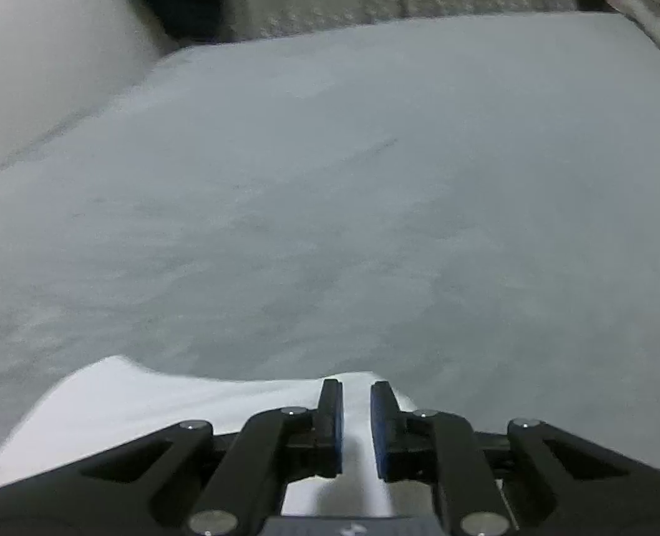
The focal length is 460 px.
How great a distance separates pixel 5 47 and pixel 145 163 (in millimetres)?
1456

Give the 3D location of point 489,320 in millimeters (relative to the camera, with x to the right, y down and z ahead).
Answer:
(80, 26, 223)

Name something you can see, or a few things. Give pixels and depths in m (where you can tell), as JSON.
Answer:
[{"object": "grey bed sheet", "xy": [375, 207], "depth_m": 0.345}, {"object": "white garment", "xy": [145, 412]}]

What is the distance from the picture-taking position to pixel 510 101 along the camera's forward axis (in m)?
0.498

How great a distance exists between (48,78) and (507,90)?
5.852 feet

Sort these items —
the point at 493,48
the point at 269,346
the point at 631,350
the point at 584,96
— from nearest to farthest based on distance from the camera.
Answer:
the point at 631,350, the point at 269,346, the point at 584,96, the point at 493,48

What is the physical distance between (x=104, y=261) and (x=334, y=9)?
70.36 inches

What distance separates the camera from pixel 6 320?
334 millimetres

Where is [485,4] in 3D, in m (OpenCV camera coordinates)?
(0.633, -1.102, 1.624)

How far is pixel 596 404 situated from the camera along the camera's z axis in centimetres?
16.7

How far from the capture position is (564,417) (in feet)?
0.546

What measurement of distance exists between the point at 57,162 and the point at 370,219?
2.434 feet

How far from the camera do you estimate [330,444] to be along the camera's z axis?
0.092 m

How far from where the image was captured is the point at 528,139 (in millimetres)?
397

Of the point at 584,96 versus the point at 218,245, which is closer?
the point at 218,245

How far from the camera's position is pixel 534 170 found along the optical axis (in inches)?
13.54

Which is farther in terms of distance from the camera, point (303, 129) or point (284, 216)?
point (303, 129)

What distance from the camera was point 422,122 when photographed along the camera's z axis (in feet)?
1.581
